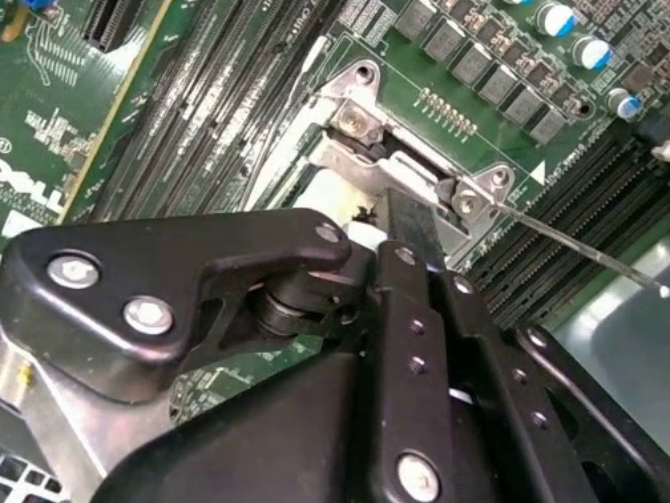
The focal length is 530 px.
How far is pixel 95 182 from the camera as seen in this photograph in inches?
6.28

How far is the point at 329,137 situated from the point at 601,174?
90 millimetres

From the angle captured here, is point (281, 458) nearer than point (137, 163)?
Yes

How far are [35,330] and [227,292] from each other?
3.3 centimetres

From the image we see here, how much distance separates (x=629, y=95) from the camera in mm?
155

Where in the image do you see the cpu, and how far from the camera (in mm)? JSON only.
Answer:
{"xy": [325, 193], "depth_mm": 171}

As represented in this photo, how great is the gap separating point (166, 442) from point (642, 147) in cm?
15.1

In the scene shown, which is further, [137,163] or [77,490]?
[137,163]

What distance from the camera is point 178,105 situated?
0.163 metres

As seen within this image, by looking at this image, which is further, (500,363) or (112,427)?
(500,363)

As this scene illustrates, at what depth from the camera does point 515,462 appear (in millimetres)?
74

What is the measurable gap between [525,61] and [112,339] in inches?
5.45

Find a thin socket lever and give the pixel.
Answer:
(588, 252)

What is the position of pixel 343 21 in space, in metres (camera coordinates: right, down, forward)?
(0.003, -0.065, 0.151)

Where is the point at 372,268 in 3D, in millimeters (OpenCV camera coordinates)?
(8, 4, 116)

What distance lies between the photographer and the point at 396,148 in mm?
167

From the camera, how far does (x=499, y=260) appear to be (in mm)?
185

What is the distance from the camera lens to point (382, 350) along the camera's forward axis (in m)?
0.082

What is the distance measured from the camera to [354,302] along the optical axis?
0.114 m
